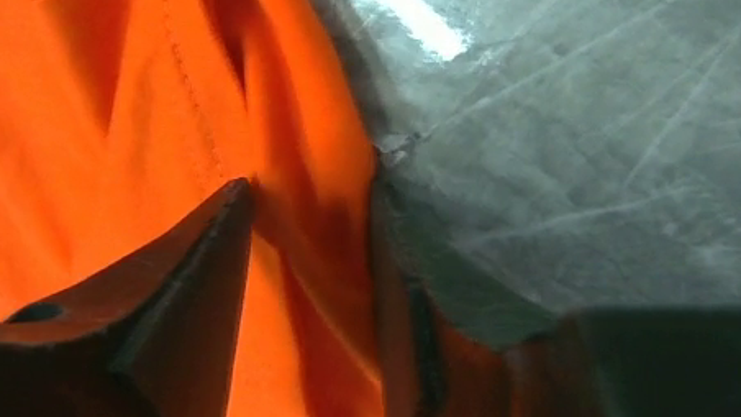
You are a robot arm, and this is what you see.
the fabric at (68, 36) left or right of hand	left
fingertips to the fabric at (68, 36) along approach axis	0.042 metres
